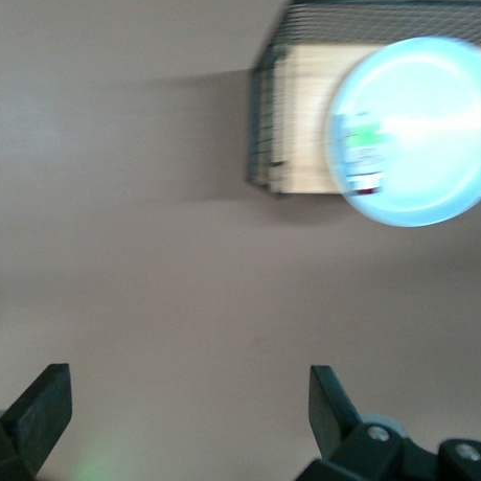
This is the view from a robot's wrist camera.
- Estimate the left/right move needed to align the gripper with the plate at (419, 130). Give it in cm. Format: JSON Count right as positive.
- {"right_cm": 22.2}
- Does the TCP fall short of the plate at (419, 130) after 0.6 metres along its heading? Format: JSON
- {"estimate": false}
